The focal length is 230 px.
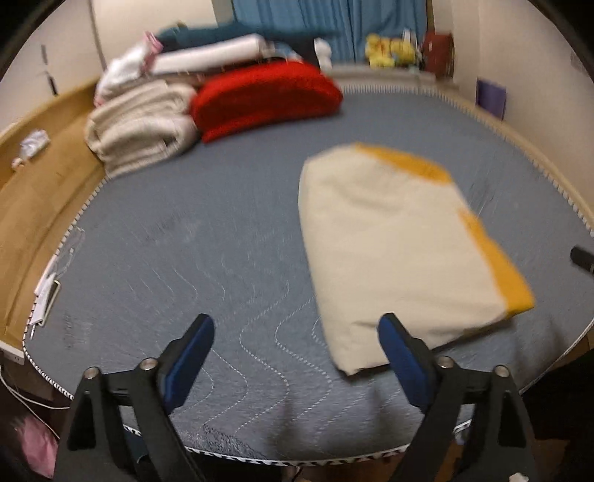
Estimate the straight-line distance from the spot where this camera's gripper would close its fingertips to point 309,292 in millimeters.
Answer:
188

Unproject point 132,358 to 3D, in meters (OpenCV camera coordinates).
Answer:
(-0.264, 0.176, 0.268)

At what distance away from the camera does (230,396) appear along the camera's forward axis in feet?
0.749

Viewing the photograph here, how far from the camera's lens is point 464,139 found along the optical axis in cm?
60.1

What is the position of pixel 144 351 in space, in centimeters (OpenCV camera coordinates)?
(-23.9, 16.1, 27.7)

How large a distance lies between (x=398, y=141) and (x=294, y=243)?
1.671 ft

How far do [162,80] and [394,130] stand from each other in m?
0.971

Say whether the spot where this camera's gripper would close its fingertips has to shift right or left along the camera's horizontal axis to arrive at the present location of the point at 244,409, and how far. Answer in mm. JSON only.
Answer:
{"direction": "left", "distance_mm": 60}

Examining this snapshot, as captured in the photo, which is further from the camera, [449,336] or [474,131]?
[474,131]

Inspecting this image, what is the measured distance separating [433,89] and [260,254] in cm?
152.9

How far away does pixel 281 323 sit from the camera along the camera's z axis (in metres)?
0.288

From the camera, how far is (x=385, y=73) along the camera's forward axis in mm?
968

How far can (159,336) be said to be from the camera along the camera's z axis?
11.54 inches

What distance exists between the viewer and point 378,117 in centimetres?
76.1

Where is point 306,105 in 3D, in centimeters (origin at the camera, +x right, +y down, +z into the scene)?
(3.9, -53.2, 72.5)

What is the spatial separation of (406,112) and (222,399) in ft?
3.743

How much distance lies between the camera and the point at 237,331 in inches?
11.46

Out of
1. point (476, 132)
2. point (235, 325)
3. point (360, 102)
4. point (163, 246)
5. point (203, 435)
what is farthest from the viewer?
point (360, 102)

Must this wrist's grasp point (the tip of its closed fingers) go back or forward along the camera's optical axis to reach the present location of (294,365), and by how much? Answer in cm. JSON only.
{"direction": "forward", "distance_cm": 11.6}

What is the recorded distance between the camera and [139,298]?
35.0 cm

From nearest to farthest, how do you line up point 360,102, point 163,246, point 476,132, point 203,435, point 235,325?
point 203,435, point 235,325, point 163,246, point 476,132, point 360,102

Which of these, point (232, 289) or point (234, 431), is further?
point (232, 289)

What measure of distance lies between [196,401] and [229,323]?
0.123m

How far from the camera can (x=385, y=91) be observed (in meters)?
1.052

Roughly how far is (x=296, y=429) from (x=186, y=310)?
239mm

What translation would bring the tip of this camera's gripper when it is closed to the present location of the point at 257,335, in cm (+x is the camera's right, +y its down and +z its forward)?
(-4.9, 7.7, 15.1)

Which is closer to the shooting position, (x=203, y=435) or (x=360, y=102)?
(x=203, y=435)
